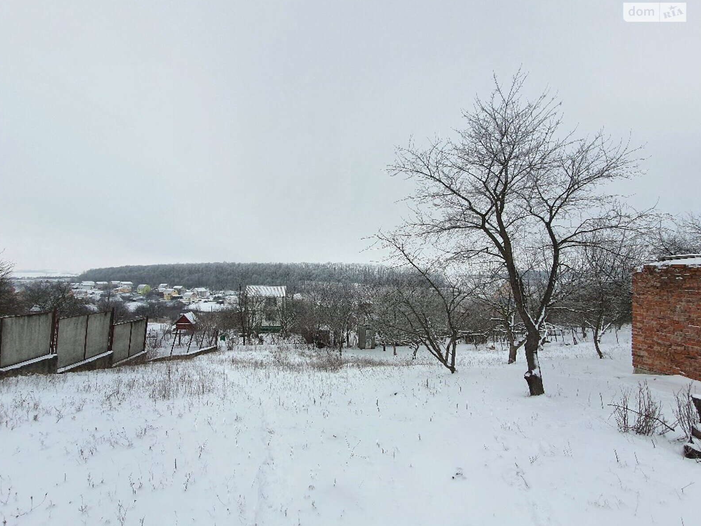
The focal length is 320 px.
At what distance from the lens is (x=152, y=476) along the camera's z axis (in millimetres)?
4056

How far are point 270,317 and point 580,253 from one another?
41.3 m

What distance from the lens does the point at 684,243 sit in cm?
1707

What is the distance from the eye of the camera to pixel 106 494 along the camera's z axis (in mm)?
3699

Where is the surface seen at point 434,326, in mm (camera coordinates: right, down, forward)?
(3256, 2465, 12501)

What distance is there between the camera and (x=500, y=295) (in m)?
13.0

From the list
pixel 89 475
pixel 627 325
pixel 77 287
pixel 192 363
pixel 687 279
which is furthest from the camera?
pixel 77 287

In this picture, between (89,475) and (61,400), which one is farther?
(61,400)

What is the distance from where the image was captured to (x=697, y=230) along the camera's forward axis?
16.0m

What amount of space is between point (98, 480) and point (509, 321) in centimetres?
1607

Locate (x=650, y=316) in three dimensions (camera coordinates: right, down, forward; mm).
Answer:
(6945, 1234, 7507)

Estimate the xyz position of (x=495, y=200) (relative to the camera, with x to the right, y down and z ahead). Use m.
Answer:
(3.26, -1.40, 7.28)

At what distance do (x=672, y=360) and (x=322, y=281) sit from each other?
63329 millimetres

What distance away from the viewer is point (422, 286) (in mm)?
11018

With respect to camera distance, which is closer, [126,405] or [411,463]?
[411,463]

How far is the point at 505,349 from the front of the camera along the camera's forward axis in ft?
83.7

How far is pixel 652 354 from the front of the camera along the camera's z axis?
739 cm

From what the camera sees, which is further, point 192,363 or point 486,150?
point 192,363

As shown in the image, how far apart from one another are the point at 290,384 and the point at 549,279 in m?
7.35

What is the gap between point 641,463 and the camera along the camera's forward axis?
372 centimetres

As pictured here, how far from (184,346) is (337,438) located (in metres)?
29.9

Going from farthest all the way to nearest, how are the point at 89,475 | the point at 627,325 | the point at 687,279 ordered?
the point at 627,325 → the point at 687,279 → the point at 89,475

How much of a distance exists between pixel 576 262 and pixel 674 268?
3831mm
